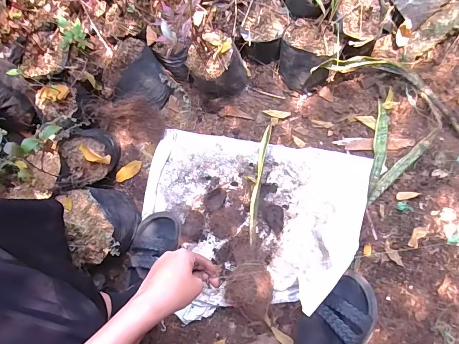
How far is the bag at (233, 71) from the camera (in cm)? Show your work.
Opposite edges: (197, 89), (240, 55)
True size ≈ 12.0 cm
Apparent size = sqrt((240 - 197)^2 + (89 - 55)^2) = 55 px
Focal length ≈ 340 px
Depth = focal length * true size / apparent size = 340 * 12.0 / 55 = 74.2 cm
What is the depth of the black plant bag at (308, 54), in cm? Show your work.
Opposite edges: (305, 18), (305, 94)
True size ≈ 16.0 cm
Apparent size = 94 - 18 = 76 px
Depth = focal length * true size / apparent size = 340 * 16.0 / 76 = 71.6 cm
